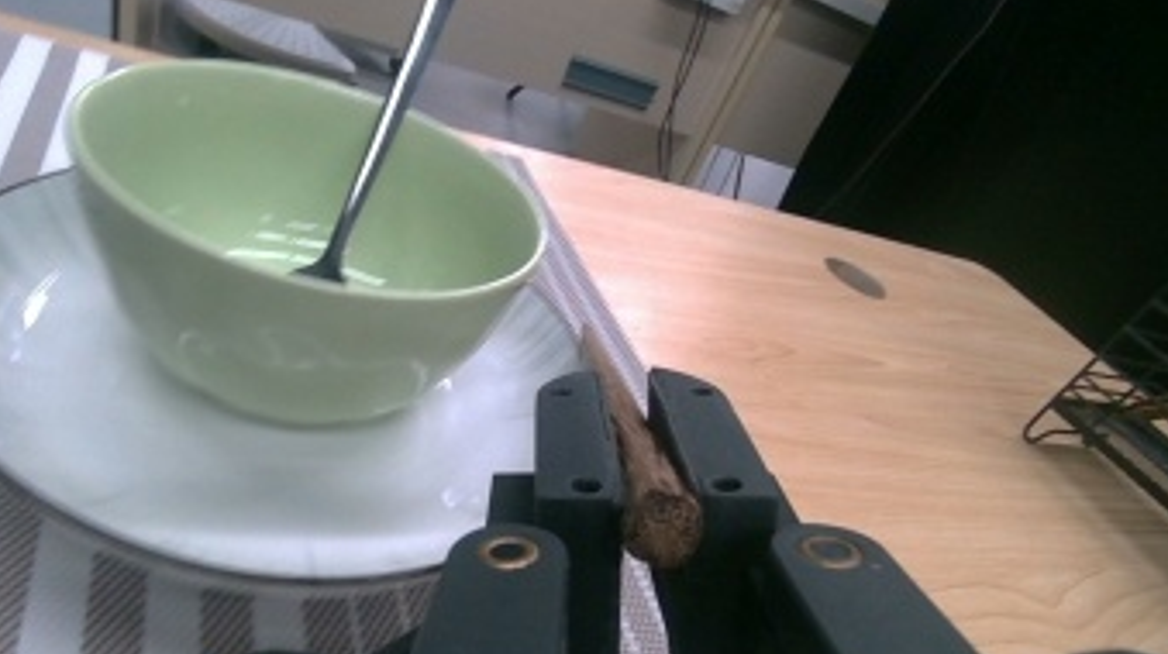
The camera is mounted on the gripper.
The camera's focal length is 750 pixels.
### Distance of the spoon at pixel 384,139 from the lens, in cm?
23.7cm

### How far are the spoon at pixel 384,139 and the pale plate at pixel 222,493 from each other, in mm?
121mm

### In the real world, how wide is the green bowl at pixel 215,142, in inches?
3.7in

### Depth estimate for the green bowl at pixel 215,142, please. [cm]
22.4cm

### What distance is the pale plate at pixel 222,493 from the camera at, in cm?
18.8cm

